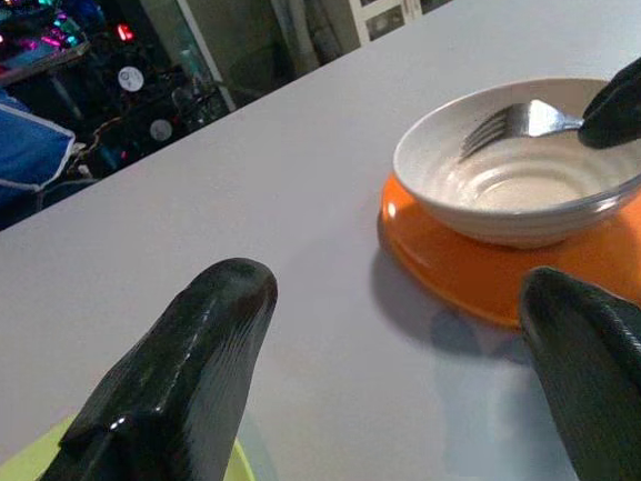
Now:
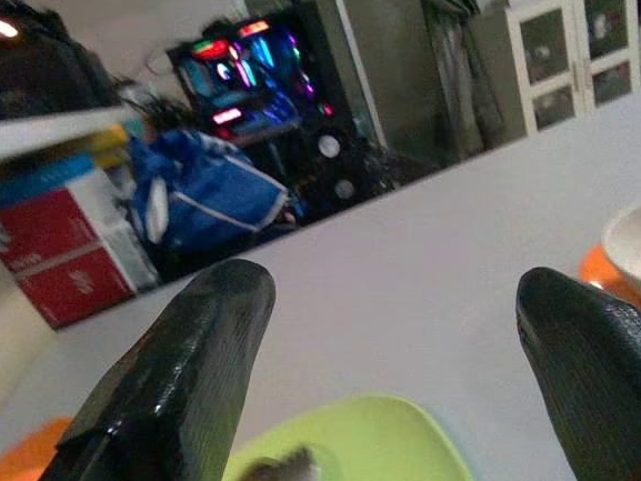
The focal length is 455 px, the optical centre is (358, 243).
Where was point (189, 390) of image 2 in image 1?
on the gripper
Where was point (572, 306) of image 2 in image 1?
on the gripper
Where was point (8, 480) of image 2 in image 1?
out of view
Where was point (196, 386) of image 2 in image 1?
on the gripper
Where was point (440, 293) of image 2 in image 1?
[242, 241]
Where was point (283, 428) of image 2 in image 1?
[22, 454]
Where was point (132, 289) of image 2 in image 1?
out of view
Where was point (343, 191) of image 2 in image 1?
[159, 132]
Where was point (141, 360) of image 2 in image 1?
on the gripper
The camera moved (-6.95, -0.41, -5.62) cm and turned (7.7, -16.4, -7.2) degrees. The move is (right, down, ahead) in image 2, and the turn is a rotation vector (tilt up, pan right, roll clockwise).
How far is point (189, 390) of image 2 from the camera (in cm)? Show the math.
Match in image 1: it moves with the camera, so can't triangulate
Depth ≈ 6.2 cm
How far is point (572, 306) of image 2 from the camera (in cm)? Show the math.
Match in image 1: it moves with the camera, so can't triangulate
Depth ≈ 8.0 cm
